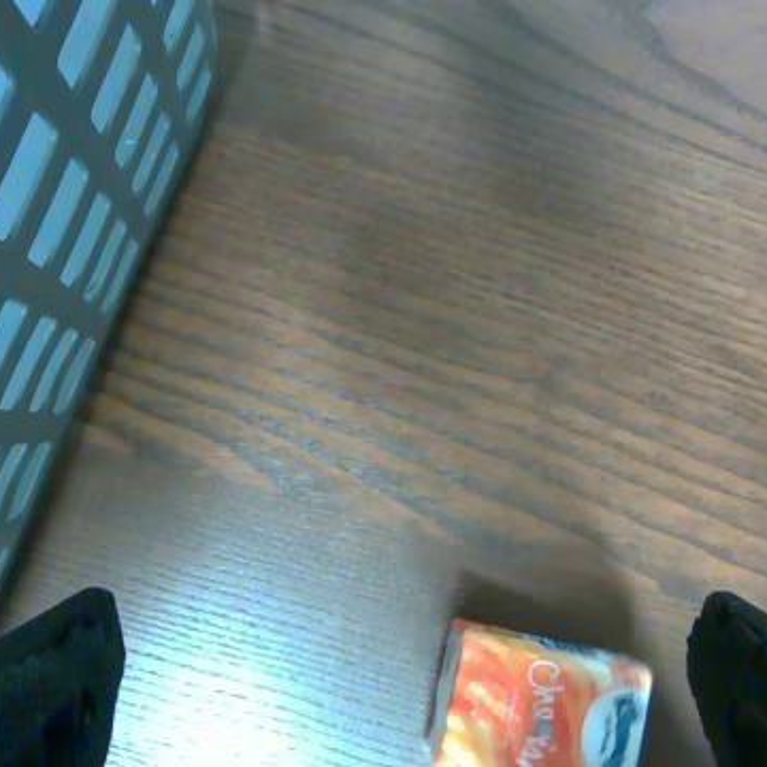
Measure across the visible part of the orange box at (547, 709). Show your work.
Actual size ~ 7.4 cm
Edge pixels: (438, 691), (642, 726)
Size in pixels = sqrt((642 - 438)**2 + (726 - 691)**2) = 207 px
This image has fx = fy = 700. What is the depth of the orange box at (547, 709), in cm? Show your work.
Depth = focal length * actual size / size in pixels = 700 * 7.4 / 207 = 25.0 cm
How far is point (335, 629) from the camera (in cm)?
27.3
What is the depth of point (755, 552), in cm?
28.8
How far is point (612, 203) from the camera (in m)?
0.30
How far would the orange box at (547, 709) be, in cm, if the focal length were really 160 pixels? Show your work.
Depth = focal length * actual size / size in pixels = 160 * 7.4 / 207 = 5.7 cm
